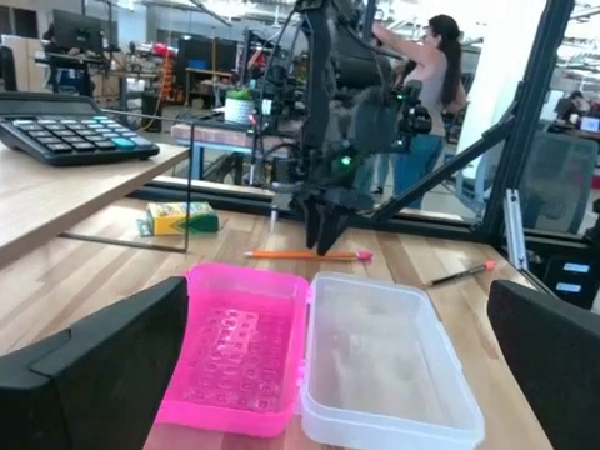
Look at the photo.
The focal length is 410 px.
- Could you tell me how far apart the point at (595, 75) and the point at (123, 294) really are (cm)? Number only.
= 423.7
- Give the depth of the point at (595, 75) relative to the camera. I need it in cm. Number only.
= 337.2
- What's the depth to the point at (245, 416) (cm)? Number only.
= 27.2
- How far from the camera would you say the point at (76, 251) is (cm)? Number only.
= 49.1
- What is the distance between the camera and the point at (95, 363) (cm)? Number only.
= 6.7
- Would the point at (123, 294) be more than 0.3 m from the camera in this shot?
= Yes
